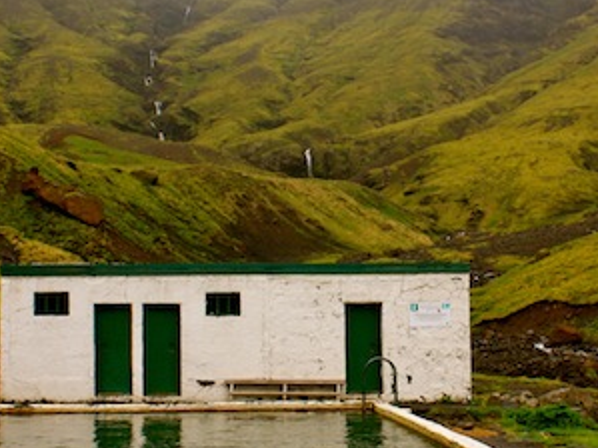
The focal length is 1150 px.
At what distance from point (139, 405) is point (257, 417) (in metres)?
4.63

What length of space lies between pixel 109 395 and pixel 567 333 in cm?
4552

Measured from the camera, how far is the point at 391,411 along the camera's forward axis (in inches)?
1304

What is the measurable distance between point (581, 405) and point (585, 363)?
23550 mm

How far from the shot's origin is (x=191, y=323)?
3866 cm

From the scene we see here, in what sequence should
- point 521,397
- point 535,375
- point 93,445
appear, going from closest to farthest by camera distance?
point 93,445 < point 521,397 < point 535,375

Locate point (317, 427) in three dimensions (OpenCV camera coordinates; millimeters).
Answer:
(490, 5474, 30809)

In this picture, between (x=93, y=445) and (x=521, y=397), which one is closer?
(x=93, y=445)

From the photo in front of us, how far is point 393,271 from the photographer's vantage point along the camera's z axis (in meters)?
38.3

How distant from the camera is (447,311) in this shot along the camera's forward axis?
38.0m

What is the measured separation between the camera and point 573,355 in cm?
6526

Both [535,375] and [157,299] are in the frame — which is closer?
[157,299]

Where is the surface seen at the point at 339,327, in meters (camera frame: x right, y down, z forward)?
(1.34, 3.45, 38.24)

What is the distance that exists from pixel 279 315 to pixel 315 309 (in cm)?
122

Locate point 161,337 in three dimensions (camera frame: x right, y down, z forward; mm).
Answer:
(-4657, 3831, 38907)

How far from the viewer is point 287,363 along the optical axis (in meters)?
38.4

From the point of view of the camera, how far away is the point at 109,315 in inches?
1533

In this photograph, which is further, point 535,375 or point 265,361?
point 535,375

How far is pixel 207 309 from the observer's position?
38713mm

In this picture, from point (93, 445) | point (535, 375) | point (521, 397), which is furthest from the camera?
point (535, 375)

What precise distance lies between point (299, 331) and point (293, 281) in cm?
169

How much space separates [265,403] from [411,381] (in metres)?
4.98

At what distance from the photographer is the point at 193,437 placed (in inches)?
1124
